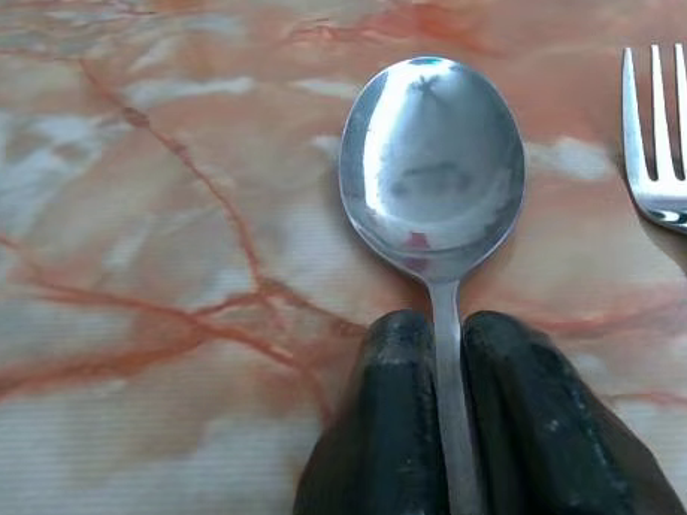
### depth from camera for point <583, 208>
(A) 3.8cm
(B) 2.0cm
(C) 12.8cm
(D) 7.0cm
(C)

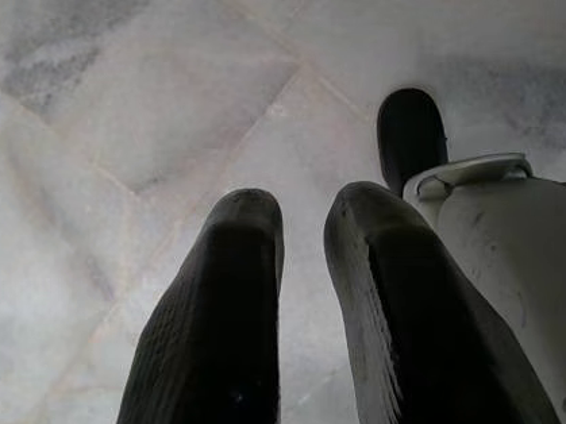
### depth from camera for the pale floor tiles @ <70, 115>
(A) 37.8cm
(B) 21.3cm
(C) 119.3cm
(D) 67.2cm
(D)

